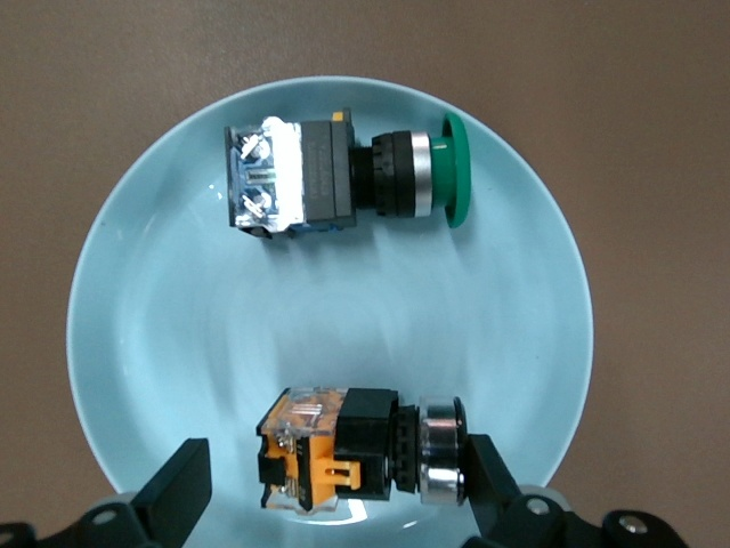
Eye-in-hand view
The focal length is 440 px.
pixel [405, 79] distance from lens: 170 mm
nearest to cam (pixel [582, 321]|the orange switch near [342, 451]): the orange switch near [342, 451]
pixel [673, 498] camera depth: 178 mm
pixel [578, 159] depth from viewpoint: 172 mm
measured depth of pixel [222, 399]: 169 mm
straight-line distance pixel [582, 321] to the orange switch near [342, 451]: 95 mm
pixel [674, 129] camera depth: 173 mm
